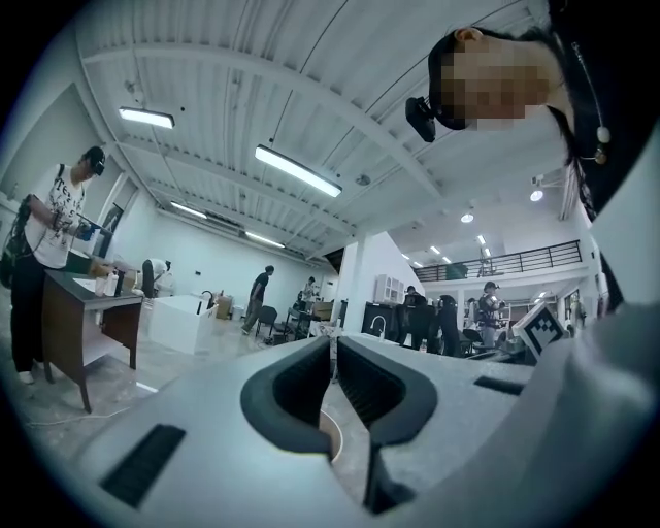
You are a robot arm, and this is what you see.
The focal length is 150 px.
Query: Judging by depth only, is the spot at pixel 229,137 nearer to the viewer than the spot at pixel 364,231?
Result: yes
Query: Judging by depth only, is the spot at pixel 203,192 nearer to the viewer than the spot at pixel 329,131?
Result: no
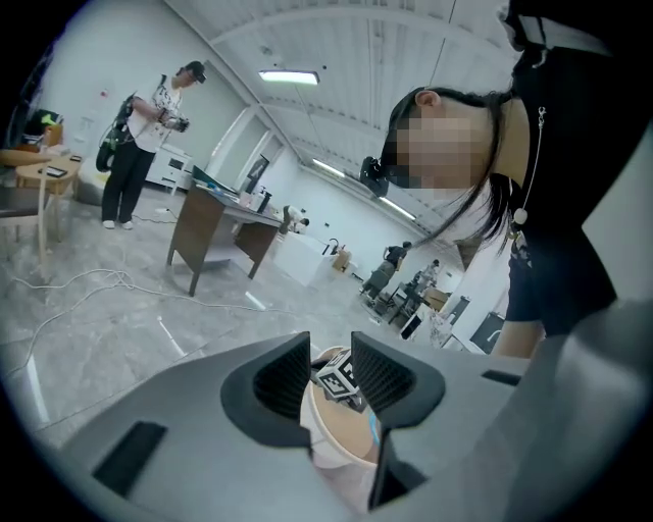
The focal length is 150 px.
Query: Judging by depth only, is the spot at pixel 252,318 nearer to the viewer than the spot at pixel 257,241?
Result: yes
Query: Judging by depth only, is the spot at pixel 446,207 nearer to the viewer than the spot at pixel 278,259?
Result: no
